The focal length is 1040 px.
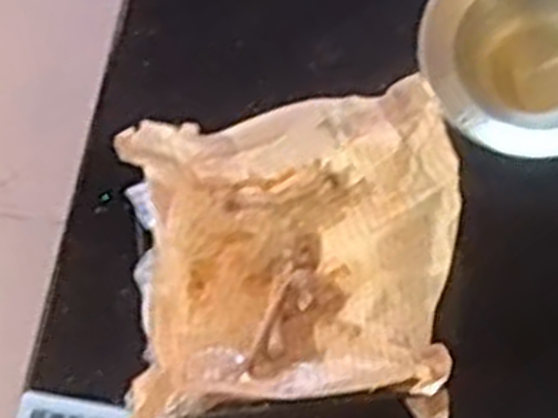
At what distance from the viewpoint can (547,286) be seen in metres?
1.05

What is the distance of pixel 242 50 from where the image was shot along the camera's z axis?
27.69 inches

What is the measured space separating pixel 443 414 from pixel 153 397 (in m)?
0.14

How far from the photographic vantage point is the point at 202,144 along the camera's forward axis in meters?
0.58

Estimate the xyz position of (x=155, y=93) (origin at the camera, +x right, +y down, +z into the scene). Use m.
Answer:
(-0.079, -0.075, 0.694)

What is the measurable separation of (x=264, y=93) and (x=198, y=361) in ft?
0.73

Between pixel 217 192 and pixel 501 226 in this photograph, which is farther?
pixel 501 226

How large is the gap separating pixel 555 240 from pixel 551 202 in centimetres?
4.3

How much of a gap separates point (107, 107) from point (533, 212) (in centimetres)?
49.7

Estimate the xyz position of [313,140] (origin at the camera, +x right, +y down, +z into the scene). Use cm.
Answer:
(1.9, -3.7, 55.9)

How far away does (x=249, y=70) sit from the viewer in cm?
70.2

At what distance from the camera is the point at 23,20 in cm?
155.1

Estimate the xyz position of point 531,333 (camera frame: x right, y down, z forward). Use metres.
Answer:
(0.264, 0.130, 1.067)

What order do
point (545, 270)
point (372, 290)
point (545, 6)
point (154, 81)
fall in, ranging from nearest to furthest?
point (372, 290) < point (545, 6) < point (154, 81) < point (545, 270)

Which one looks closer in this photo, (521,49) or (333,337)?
(333,337)

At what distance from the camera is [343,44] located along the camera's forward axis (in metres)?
0.70

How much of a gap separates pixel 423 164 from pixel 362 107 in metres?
0.04

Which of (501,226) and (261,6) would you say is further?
(501,226)

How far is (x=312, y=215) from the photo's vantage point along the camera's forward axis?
562 millimetres

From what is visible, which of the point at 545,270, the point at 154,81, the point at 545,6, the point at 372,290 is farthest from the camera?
the point at 545,270

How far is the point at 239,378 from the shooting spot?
52.4 centimetres

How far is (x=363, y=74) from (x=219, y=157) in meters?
0.16

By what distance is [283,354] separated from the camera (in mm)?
538
